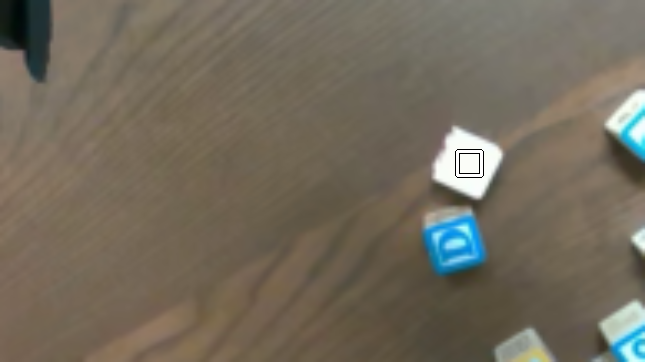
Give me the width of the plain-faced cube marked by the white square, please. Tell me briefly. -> Maybe 0.033 m.
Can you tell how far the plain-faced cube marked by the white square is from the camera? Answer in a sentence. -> That's 0.356 m.
